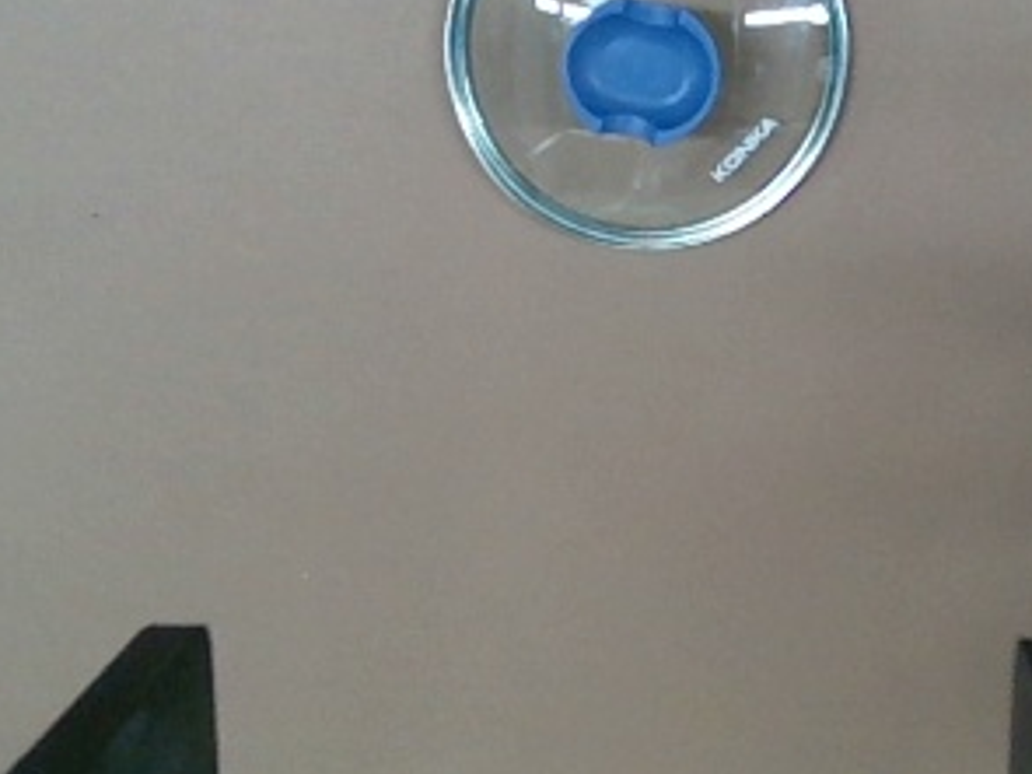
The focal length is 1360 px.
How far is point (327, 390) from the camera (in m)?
0.620
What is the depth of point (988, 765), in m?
0.657
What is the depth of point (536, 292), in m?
0.608
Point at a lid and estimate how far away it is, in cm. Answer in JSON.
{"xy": [645, 12], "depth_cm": 52.6}
